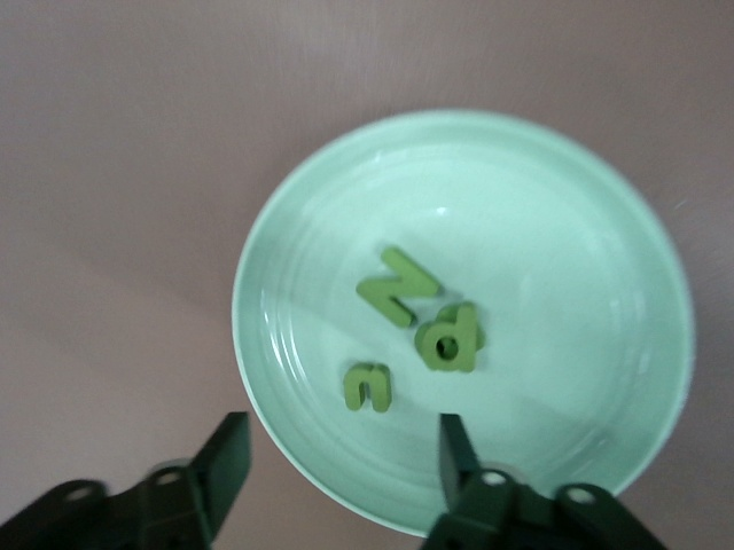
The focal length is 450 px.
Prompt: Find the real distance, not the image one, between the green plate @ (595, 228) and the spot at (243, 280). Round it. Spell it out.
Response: six inches

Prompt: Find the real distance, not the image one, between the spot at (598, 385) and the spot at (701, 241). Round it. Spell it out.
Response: three inches

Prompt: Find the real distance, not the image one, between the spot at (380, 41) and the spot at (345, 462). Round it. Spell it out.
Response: eight inches

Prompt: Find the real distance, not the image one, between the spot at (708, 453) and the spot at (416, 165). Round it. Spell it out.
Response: eight inches

